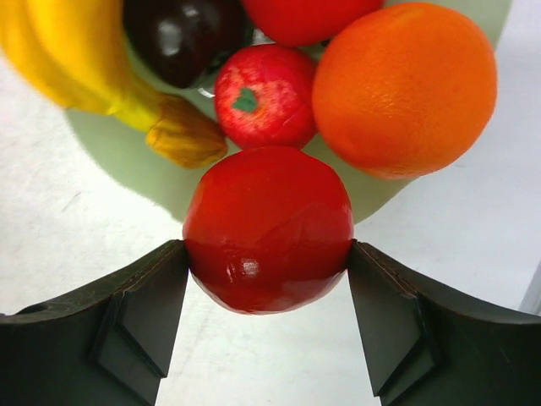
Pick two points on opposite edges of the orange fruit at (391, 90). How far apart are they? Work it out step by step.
Real size ≈ 7.3 cm
Endpoints: (313, 90), (496, 90)
Size in pixels = 496 - 313 = 183 px
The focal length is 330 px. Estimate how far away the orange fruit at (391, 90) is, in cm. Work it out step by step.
Depth = focal length * real size / size in pixels = 330 * 7.3 / 183 = 13.2 cm
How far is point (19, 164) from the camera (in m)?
0.252
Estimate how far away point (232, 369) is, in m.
0.329
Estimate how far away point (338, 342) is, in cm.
31.0
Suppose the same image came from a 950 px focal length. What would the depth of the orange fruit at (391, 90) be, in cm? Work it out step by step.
Depth = focal length * real size / size in pixels = 950 * 7.3 / 183 = 37.9 cm
